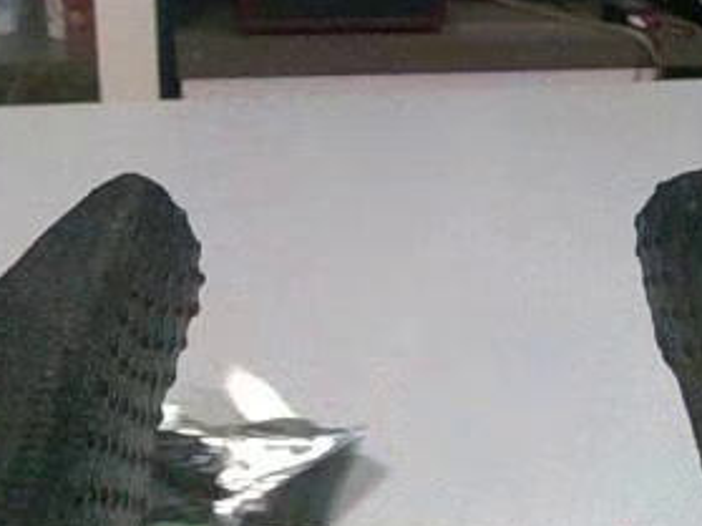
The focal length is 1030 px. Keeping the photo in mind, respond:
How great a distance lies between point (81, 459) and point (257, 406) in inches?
9.70

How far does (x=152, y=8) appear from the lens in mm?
1055

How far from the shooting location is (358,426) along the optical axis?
0.333 meters

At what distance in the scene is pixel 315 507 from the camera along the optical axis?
0.288 metres

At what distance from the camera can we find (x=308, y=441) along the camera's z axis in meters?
0.293

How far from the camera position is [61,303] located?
7.7cm

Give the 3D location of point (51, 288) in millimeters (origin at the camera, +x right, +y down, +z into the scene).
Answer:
(-23, 2, 80)

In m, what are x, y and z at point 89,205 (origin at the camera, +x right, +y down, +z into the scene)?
(-0.024, -0.005, 0.096)

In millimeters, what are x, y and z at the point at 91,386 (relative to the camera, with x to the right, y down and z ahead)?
(-18, 8, 72)

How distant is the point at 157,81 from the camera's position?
1094 millimetres

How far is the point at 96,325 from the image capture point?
7.5 cm

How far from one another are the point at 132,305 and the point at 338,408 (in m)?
0.260

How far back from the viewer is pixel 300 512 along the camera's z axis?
285 millimetres

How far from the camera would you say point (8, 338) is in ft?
0.238
